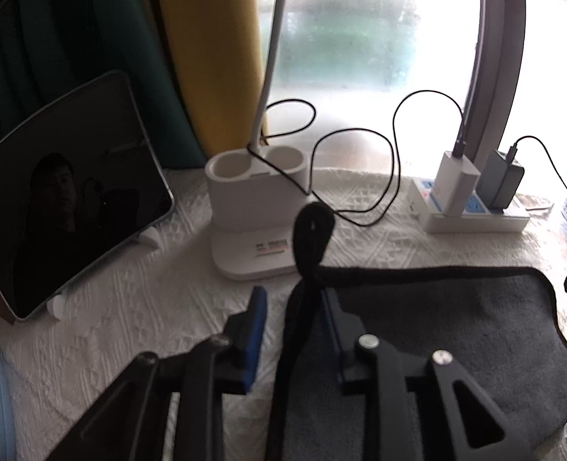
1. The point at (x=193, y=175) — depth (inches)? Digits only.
12.4
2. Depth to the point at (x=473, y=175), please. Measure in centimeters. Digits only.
18.1
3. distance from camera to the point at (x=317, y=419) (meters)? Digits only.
0.114
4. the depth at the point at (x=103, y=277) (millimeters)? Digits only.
203
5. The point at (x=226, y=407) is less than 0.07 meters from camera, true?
No.
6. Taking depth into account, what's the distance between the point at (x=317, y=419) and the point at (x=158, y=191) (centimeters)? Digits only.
24.8
